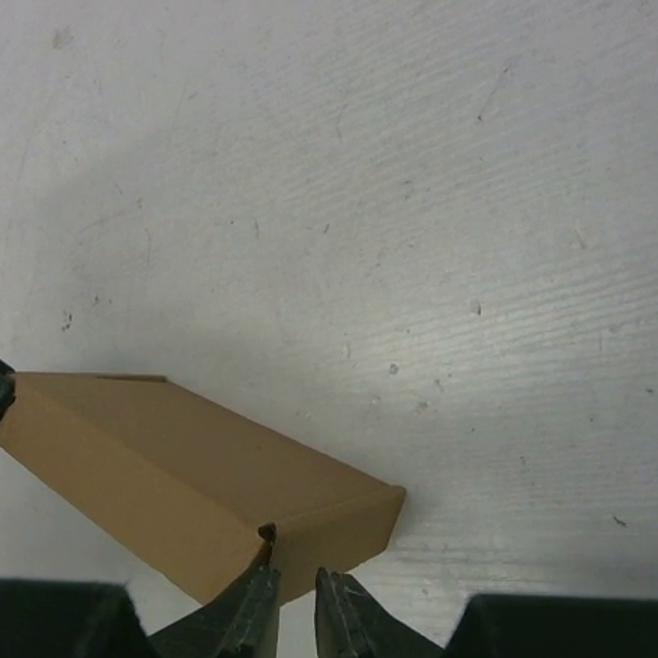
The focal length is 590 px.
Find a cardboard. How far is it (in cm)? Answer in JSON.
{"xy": [205, 493], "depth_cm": 15.8}
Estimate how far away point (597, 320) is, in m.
0.182
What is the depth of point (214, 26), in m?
0.274
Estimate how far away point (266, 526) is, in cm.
15.4
